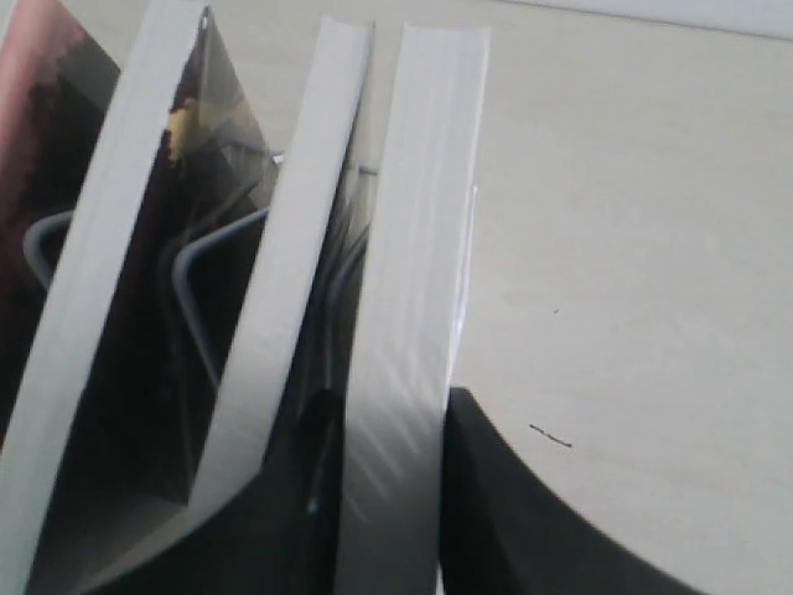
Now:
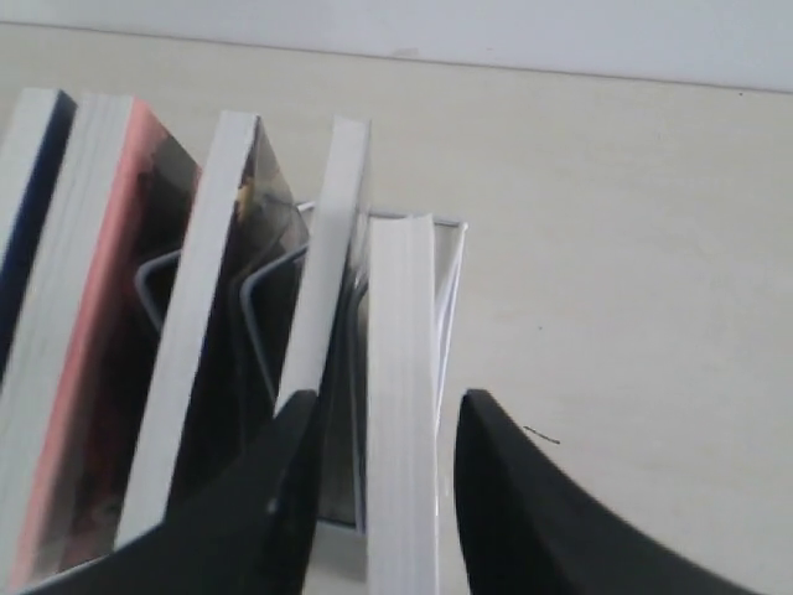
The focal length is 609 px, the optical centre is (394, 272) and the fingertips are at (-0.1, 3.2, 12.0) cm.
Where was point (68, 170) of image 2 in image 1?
out of view
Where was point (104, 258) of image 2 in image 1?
out of view
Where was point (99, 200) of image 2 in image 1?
out of view
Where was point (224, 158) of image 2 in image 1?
[152, 64]
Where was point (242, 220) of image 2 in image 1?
[176, 159]
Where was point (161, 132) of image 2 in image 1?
[74, 28]
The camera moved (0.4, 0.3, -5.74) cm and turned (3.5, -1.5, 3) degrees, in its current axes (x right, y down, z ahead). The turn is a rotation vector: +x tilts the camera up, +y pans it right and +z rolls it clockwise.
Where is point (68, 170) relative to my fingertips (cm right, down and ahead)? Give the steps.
Match in image 1: out of view, so can't triangulate
Depth: about 18.6 cm
Right of the camera: about -9.8 cm
Down from the camera: about -3.1 cm
Offset = (right, down, depth) - fingertips = (-9.8, -3.1, 18.6) - (-0.1, 3.2, 12.0) = (-9.7, -6.3, 6.6) cm
Would closing now pinch that exact spot? no
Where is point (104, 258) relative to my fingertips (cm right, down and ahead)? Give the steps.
Match in image 1: out of view, so can't triangulate
Depth: about 18.6 cm
Right of the camera = (x - centre x) * depth / focal length = (104 - 394) * 18.6 / 609 = -8.9 cm
Down from the camera = (y - centre y) * depth / focal length = (258 - 272) * 18.6 / 609 = -0.4 cm
Offset = (right, down, depth) - fingertips = (-8.9, -0.4, 18.6) - (-0.1, 3.2, 12.0) = (-8.8, -3.6, 6.6) cm
Would closing now pinch that exact spot? no
